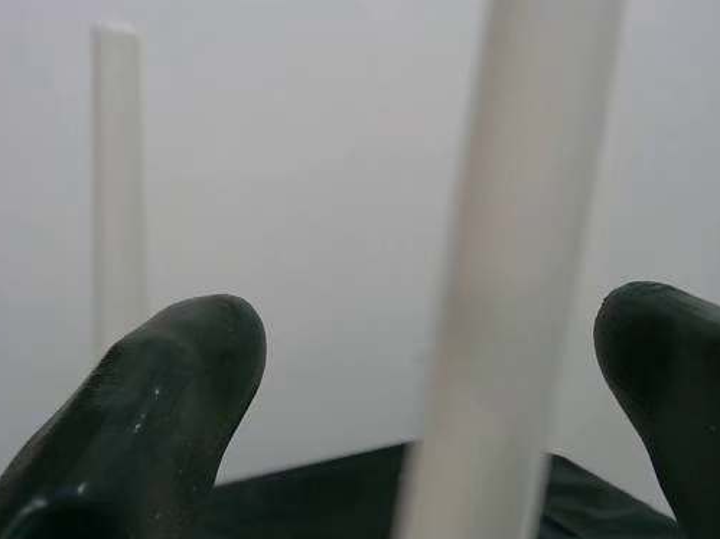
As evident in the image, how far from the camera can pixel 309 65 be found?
0.56 m

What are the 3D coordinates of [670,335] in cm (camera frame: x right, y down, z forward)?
(4.4, 0.9, 8.1)

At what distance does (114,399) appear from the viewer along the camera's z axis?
0.210ft

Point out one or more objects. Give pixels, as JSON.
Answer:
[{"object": "upright white leg", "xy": [514, 258]}]

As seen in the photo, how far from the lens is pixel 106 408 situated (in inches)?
2.48

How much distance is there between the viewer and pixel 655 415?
84 millimetres

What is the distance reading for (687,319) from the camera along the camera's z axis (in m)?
0.08

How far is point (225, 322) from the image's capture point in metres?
0.09

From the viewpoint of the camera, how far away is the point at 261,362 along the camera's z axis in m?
0.10

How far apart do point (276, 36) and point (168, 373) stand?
20.76 inches

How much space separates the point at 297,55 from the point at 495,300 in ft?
1.68

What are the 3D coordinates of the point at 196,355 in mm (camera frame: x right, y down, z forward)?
(-20, 11, 73)

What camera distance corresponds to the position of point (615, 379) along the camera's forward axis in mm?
96

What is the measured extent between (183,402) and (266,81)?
52.0cm

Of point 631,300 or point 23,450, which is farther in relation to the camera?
point 631,300

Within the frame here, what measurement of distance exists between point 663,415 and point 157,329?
2.76 inches
